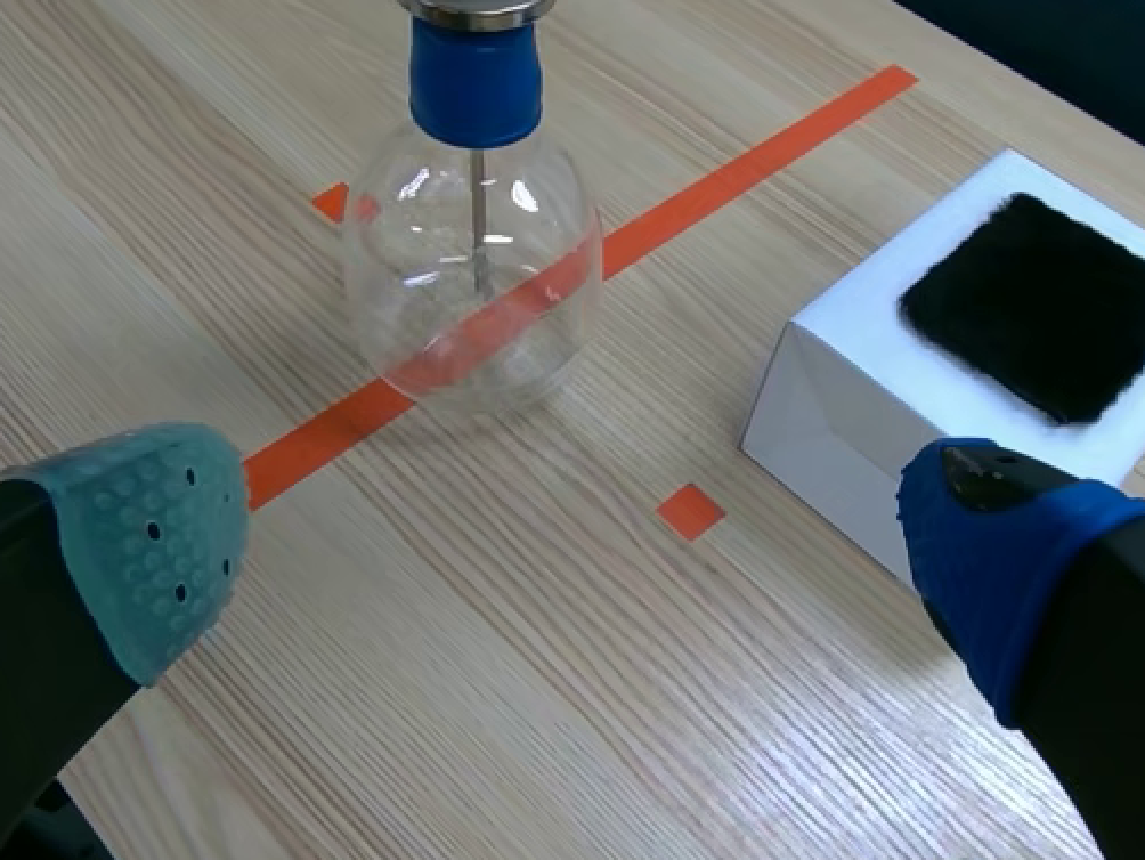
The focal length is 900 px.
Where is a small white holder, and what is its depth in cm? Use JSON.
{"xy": [856, 395], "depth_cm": 29.5}
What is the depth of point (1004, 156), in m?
0.37
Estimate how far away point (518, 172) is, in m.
0.29
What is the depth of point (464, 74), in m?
0.26
